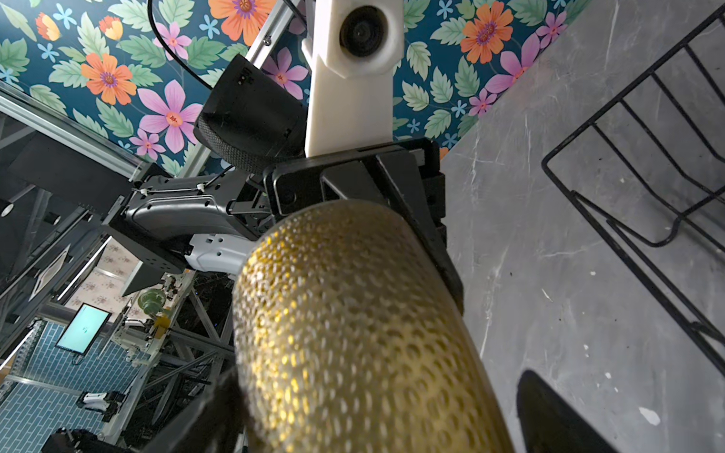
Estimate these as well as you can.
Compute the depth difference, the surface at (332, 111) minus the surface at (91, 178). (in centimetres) -63.6
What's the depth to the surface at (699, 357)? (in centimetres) 24.0
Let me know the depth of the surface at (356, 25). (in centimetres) 12.6
